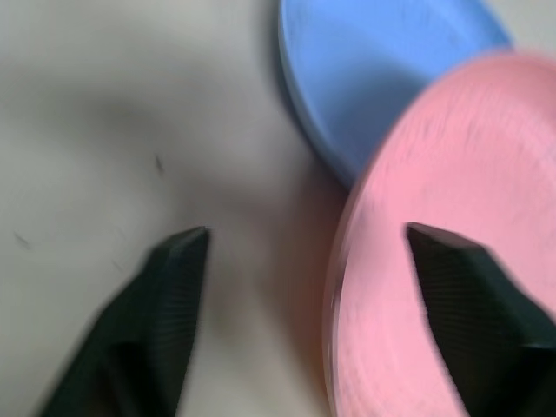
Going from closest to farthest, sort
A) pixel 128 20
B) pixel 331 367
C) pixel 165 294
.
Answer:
pixel 165 294 < pixel 331 367 < pixel 128 20

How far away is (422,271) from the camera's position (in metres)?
0.09

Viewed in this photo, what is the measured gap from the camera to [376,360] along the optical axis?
0.437ft

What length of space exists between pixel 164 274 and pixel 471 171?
0.16m

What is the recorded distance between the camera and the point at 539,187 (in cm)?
19.1

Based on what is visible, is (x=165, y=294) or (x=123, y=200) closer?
(x=165, y=294)

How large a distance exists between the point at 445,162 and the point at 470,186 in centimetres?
2.4

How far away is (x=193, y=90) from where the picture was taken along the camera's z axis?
0.484 feet

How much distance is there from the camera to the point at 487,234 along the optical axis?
6.83 inches

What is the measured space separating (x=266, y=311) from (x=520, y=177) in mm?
160

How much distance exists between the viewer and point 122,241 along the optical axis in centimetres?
11.9

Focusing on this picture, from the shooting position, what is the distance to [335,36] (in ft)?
0.61

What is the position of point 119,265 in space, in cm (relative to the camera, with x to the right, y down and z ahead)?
(-5.2, 1.9, 11.6)

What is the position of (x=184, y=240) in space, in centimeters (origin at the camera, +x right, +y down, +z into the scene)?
(-2.2, 0.8, 8.4)

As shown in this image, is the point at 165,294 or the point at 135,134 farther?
the point at 135,134

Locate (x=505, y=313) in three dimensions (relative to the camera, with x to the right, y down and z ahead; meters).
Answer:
(0.043, 0.020, 0.064)

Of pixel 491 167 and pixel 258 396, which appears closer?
pixel 258 396

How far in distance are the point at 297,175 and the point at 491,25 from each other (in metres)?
0.21

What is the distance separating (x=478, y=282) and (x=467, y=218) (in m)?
0.12

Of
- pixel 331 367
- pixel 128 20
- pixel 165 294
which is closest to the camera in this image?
pixel 165 294

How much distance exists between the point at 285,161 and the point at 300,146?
0.01 m

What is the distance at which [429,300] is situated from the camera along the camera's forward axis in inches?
3.45

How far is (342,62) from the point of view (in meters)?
0.18
